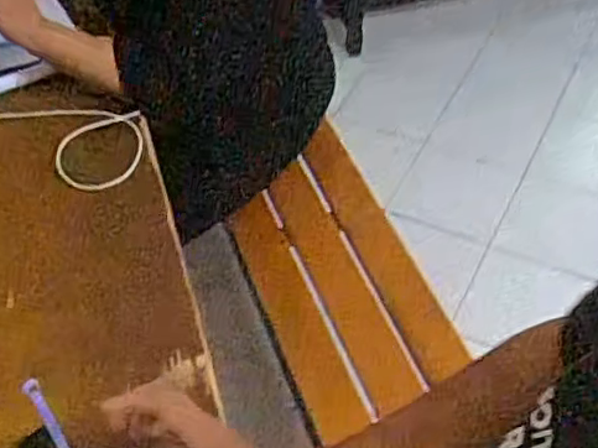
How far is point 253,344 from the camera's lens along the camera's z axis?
1346mm

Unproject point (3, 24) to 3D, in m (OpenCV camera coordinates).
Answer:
(-0.461, -0.310, 1.157)

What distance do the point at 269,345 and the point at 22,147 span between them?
1.819ft

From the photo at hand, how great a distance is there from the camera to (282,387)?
1.39m

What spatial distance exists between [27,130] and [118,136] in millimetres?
179

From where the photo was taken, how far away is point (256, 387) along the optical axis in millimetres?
1368

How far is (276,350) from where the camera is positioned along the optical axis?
1372mm

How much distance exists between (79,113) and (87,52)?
0.333ft

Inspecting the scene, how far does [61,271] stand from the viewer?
40.58 inches

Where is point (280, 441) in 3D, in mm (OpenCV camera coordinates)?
(-35, 415, 1393)

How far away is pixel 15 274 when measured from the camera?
1.00m

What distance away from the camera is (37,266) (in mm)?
1013

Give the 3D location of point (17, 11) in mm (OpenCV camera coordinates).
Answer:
(-427, -321, 1132)

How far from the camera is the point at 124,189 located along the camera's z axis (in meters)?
1.17

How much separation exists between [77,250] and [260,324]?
0.42 m

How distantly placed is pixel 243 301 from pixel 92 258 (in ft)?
1.16

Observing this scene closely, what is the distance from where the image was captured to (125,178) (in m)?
1.15

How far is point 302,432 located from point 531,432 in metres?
1.11

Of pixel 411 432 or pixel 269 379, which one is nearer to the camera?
pixel 411 432
